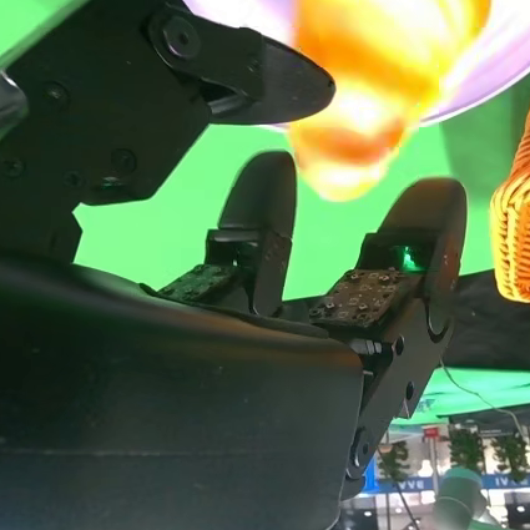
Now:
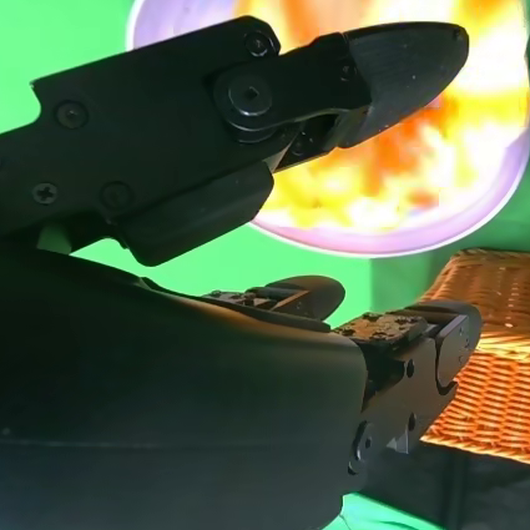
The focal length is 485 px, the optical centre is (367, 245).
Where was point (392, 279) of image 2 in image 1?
[470, 140]
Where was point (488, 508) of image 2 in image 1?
out of view
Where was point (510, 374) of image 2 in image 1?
out of view
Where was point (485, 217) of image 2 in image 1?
out of view
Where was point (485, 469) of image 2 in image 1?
out of view
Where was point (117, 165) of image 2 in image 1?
on the gripper
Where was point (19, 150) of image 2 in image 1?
on the gripper
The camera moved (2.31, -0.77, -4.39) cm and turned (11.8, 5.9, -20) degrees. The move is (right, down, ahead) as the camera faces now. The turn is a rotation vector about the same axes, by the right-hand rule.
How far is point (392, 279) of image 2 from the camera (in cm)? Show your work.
Same point in image 1: (470, 140)
Lens distortion: small
Corrected for the turn = (470, 140) rotated by (-11.8, -5.9, 20) degrees = (430, 272)
Disparity in x = 430 - 392 = 38 px
Pixels from centre = 430 - 367 = 63 px
Depth = (focal length * move right - pixels from centre * move ahead) / disparity = (485 * 2.31 - 63 * (-4.39)) / 38 = (1120.35 - (-276.57)) / 38 = 1396.92 / 38 = 36.8 cm
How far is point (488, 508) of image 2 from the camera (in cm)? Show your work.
Same point in image 1: out of view, so can't triangulate
Estimated depth ≈ 78.5 cm
